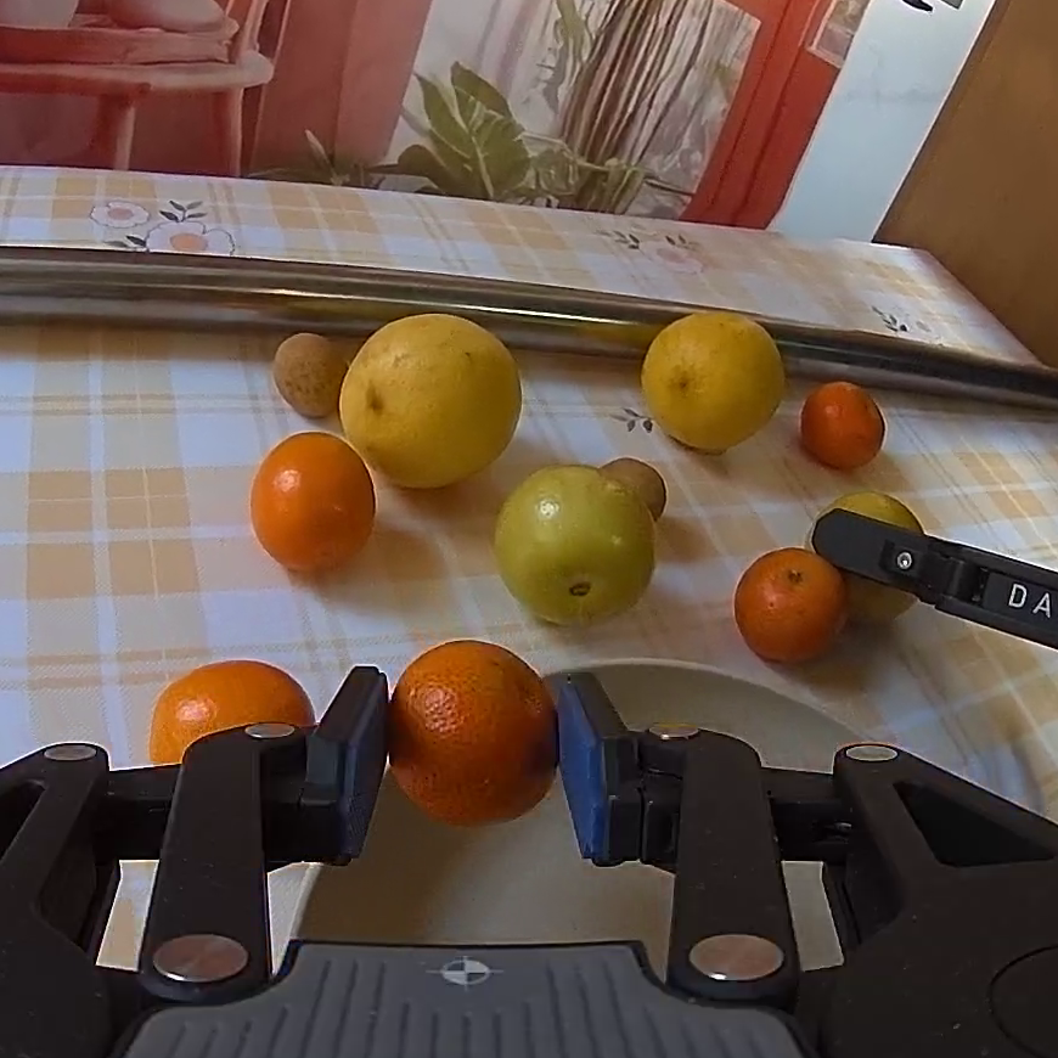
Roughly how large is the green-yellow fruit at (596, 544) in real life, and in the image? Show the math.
Physical size ≈ 4.6 cm
Edge pixels: (494, 544), (653, 544)
Apparent size = 653 - 494 = 159 px
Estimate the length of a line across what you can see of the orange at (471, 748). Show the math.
Physical size ≈ 3.0 cm
Edge pixels: (467, 639), (475, 823)
Apparent size = √((475 - 467)² + (823 - 639)²) = 184 px
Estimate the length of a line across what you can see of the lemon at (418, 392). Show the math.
Physical size ≈ 5.4 cm
Edge pixels: (357, 351), (504, 449)
Apparent size = √((504 - 357)² + (449 - 351)²) = 177 px
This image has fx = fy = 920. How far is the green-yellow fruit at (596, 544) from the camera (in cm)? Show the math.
Depth = focal length · physical size / apparent size = 920 · 4.6 / 159 = 26.6 cm
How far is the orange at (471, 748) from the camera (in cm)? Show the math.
Depth = focal length · physical size / apparent size = 920 · 3.0 / 184 = 15.0 cm
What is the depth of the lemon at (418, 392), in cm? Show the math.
Depth = focal length · physical size / apparent size = 920 · 5.4 / 177 = 28.1 cm
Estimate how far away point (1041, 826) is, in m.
0.07
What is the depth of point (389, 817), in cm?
18.8
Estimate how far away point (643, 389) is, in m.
0.35
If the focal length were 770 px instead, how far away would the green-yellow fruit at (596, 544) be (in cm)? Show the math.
Depth = focal length · physical size / apparent size = 770 · 4.6 / 159 = 22.3 cm
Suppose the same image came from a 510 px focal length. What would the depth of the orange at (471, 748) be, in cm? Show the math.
Depth = focal length · physical size / apparent size = 510 · 3.0 / 184 = 8.3 cm
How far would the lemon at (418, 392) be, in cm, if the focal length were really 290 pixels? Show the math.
Depth = focal length · physical size / apparent size = 290 · 5.4 / 177 = 8.8 cm
